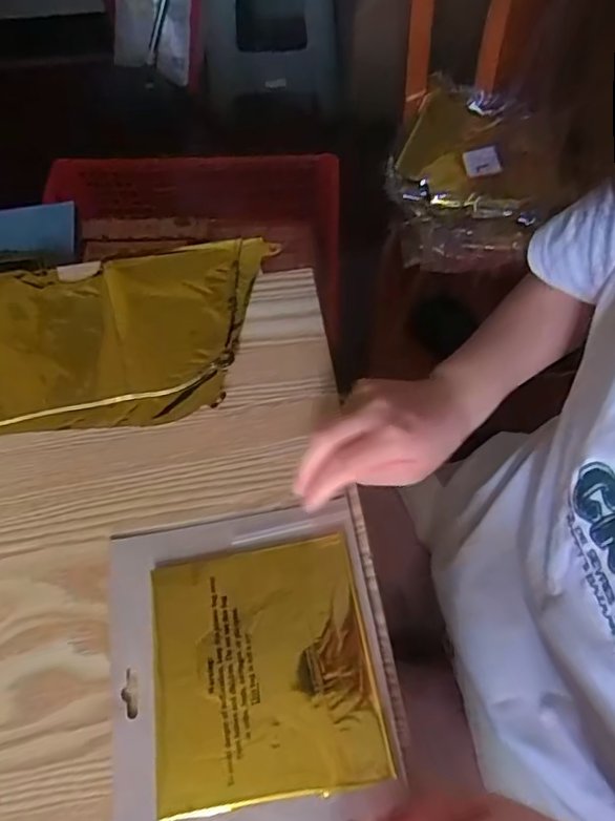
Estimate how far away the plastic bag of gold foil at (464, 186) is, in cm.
86.2
